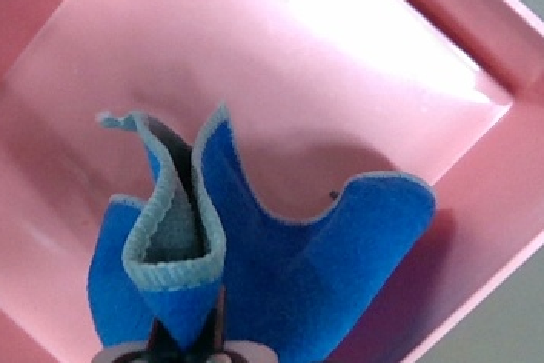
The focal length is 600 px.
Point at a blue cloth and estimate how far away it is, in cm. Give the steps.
Pixel: (300, 282)
Opposite edges: (106, 215), (395, 265)
Apparent span = sqrt((395 - 106)^2 + (265 - 215)^2) = 293 px
Real span: about 10.2 cm
Depth = focal length * real span / apparent span = 600 * 10.2 / 293 = 20.9 cm
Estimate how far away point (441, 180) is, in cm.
31.8
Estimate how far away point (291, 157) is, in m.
0.328
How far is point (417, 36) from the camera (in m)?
0.312
